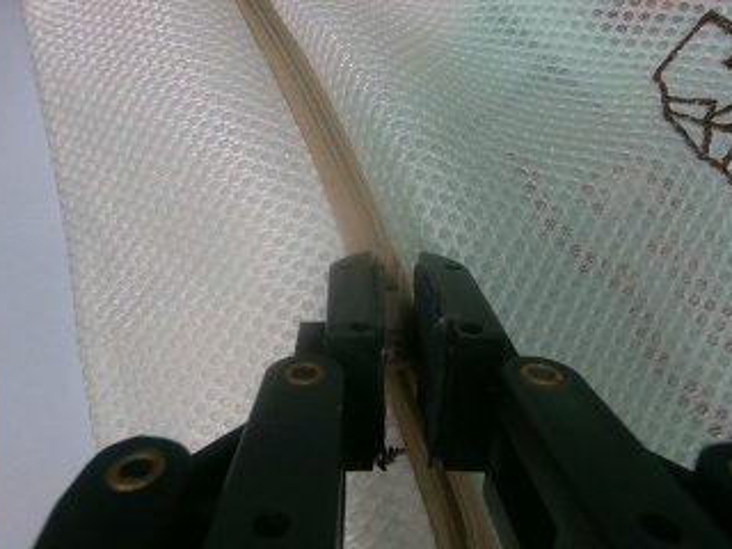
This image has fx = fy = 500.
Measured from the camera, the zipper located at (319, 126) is 144 millimetres away.
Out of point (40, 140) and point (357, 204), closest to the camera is point (357, 204).
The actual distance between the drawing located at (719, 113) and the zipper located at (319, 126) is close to 112 millimetres.
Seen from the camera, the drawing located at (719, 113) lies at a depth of 141 millimetres.
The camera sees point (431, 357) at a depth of 87 millimetres.
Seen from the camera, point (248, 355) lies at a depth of 116 millimetres.
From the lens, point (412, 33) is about 170 millimetres away.
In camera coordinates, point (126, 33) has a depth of 167 millimetres.
